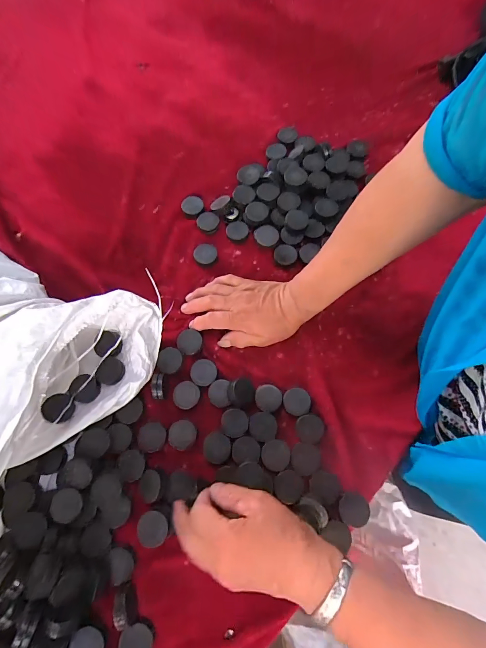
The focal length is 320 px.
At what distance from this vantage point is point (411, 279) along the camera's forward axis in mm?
424

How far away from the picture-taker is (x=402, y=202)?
283mm

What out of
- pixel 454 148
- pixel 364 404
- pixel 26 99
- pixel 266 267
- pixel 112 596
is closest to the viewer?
pixel 454 148

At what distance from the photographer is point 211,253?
1.488 feet

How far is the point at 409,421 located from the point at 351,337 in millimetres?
123

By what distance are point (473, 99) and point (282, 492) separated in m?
0.383

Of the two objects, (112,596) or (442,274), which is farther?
(442,274)

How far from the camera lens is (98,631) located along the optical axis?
12.07 inches

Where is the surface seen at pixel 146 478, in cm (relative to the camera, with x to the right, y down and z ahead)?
(-10.8, 17.3, 35.6)

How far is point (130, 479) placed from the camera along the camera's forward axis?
353mm

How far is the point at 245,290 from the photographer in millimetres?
414

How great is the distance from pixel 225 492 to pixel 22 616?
21.3 centimetres

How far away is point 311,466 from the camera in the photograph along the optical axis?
373 mm

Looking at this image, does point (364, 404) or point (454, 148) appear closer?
point (454, 148)

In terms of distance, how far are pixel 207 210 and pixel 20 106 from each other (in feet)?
1.415

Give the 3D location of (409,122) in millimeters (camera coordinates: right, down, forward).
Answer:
(299, -361, 572)

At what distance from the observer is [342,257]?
0.339 m

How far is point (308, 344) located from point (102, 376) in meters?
0.262

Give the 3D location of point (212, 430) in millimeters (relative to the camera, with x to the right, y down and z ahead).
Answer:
(-36, 126, 380)

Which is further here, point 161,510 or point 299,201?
point 299,201

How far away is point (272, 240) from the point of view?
1.499ft

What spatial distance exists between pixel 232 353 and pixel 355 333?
0.167 meters

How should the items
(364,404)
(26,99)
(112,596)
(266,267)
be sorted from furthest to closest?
1. (26,99)
2. (266,267)
3. (364,404)
4. (112,596)
